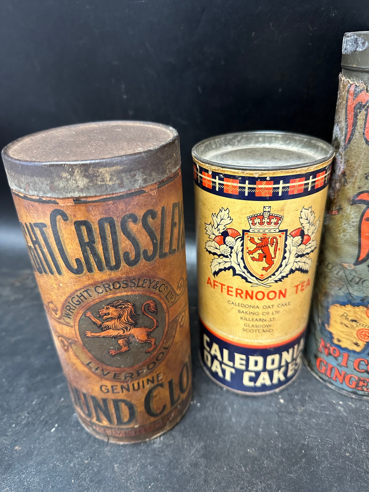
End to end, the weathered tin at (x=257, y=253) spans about 158 mm.
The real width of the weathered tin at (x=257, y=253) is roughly 71 mm.
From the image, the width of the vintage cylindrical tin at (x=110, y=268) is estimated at 79 mm.
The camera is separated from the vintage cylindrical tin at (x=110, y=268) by 287 mm.
